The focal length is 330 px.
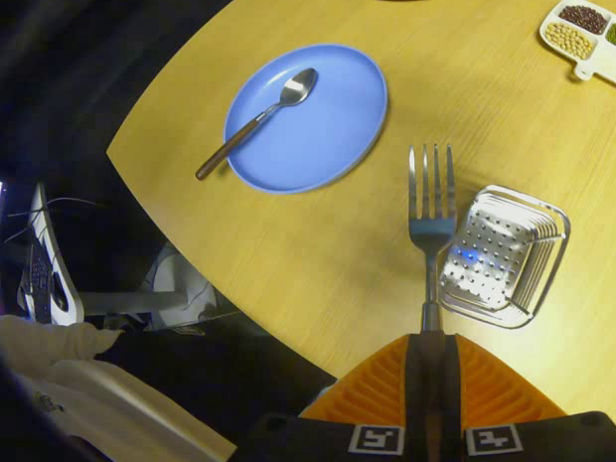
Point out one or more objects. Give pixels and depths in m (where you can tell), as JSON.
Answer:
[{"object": "blue plate", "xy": [330, 130], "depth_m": 0.344}, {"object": "fork", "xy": [432, 231]}, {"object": "wire cutlery holder", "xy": [504, 254]}, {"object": "spoon", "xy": [260, 120], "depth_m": 0.367}]

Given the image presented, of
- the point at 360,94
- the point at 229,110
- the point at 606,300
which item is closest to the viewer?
the point at 606,300

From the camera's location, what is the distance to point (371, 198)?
0.32 m

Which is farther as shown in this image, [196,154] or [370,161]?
[196,154]

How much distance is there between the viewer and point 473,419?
0.07 meters

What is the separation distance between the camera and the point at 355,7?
14.76 inches

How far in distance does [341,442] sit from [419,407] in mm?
31

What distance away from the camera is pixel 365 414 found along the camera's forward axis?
0.08m

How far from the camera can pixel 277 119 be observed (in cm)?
37.6

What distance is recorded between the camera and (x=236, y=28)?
461 millimetres

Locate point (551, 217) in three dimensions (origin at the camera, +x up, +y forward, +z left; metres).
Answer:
(0.013, 0.240, -0.223)

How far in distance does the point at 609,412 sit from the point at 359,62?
55.5 cm

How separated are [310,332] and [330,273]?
0.08m

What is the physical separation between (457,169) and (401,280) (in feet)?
0.45

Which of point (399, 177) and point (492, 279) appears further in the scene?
point (399, 177)

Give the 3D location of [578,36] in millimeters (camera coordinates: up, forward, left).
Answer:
(281, 221, -295)

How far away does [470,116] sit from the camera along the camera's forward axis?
11.31 inches

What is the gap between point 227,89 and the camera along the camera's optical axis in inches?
16.98
